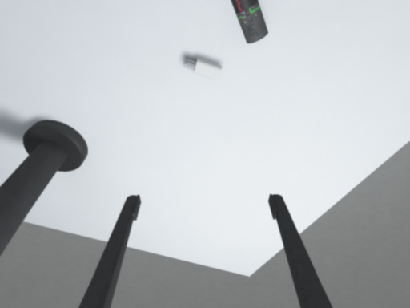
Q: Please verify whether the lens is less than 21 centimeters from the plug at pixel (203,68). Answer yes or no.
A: no
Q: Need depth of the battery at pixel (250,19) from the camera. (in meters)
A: 0.254 meters
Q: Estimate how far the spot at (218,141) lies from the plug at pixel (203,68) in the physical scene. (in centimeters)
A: 12.3 centimeters
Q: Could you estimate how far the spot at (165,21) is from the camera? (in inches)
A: 11.0 inches
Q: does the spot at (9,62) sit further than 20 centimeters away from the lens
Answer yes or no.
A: yes
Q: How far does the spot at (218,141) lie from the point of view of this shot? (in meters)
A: 0.382 meters
